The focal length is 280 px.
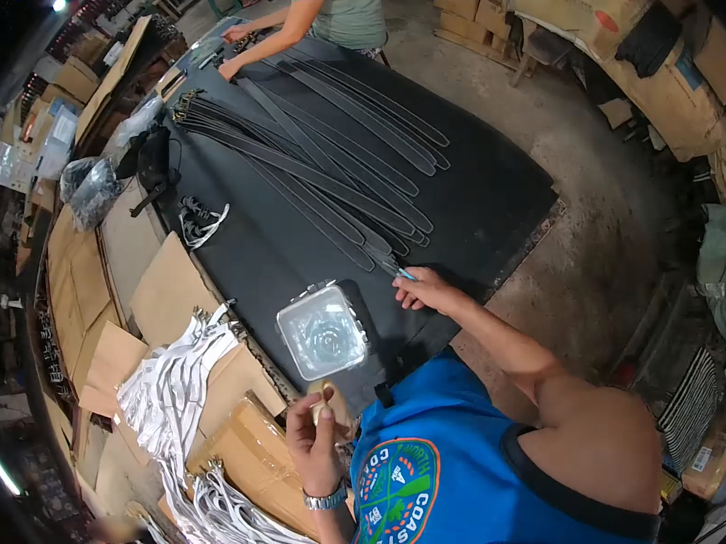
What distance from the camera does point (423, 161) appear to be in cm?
58.6

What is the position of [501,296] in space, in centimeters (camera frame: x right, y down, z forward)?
(68.2, 11.8, 125.5)

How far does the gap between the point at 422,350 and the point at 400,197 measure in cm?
33.0

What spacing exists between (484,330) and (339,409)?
0.27 m

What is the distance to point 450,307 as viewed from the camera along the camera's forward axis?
17.88 inches

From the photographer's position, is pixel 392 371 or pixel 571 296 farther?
pixel 571 296

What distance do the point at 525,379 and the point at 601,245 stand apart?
1.38m

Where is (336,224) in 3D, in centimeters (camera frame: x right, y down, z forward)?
(-5.8, -10.3, 59.4)

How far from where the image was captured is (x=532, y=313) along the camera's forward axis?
3.937 ft

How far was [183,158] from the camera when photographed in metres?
0.75

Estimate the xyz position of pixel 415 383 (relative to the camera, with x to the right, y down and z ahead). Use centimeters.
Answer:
(9.1, 19.7, 46.0)

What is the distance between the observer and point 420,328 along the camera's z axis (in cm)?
55.8

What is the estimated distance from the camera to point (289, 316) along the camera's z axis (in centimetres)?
58.4

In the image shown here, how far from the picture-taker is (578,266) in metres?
1.17

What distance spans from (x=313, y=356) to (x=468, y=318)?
0.32 m

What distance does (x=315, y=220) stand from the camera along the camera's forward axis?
0.61 metres

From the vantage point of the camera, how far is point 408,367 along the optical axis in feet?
1.84

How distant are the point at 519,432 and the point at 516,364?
0.18m

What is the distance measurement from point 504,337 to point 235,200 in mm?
701
